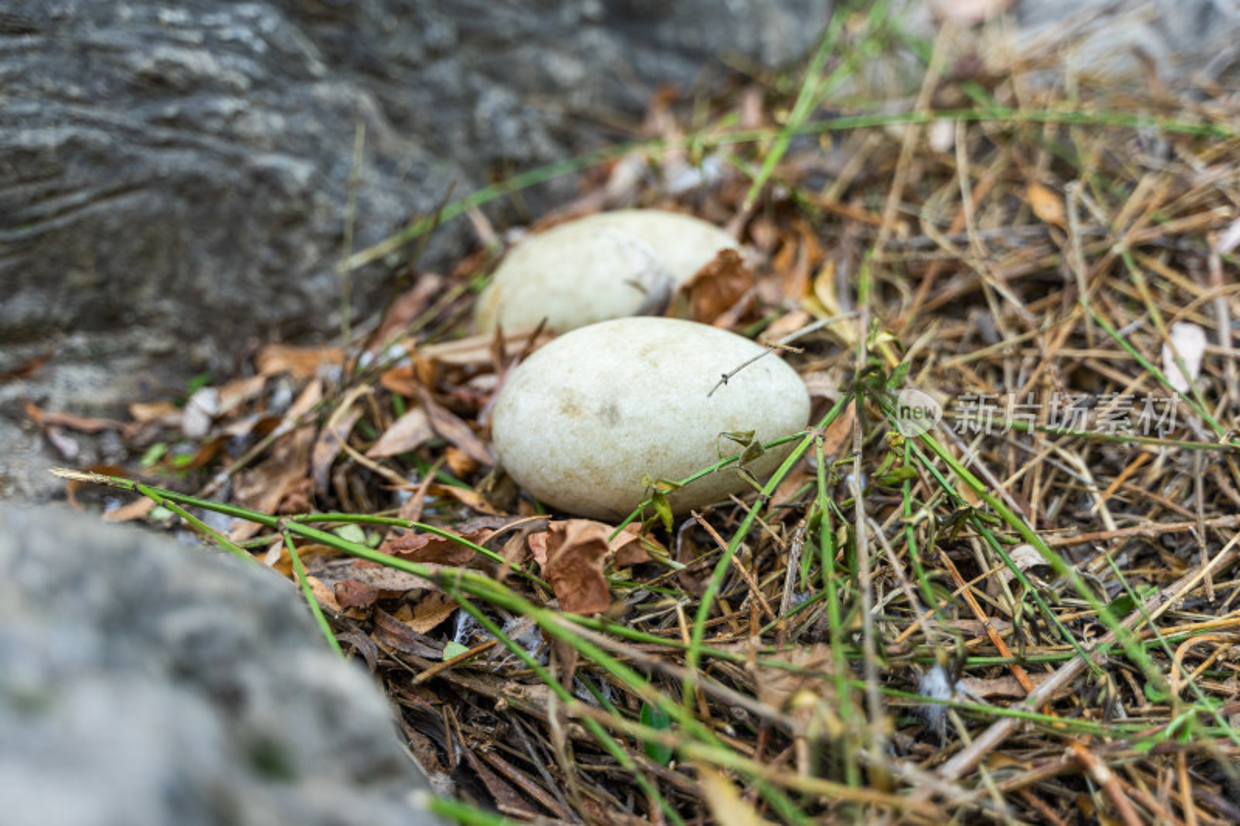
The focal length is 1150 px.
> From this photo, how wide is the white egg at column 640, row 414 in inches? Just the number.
2.5
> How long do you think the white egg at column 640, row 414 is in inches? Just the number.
4.0
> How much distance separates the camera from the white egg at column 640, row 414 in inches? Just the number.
14.3
